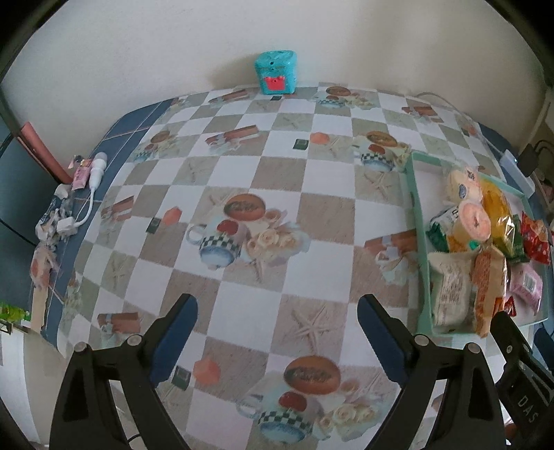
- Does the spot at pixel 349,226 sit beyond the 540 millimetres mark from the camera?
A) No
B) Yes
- A
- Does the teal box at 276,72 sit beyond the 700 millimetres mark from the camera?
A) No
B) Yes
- A
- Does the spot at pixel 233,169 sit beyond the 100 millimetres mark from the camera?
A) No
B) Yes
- B
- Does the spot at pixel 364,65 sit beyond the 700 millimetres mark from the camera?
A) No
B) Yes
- A
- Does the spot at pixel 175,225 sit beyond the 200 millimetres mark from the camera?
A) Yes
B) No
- A
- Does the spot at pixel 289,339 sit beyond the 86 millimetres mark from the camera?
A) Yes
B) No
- A
